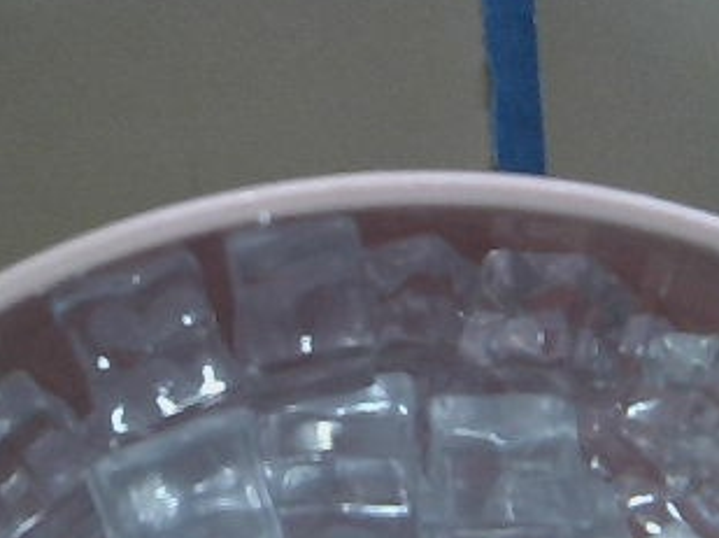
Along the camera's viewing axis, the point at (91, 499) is 6.6 inches out.
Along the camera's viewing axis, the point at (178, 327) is 6.1 inches out.
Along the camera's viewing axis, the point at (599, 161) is 8.6 inches out.
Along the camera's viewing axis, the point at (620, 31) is 8.4 inches out.
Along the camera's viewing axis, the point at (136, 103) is 8.0 inches out.
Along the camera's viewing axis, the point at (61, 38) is 7.9 inches out.
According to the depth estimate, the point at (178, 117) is 8.1 inches from the camera.
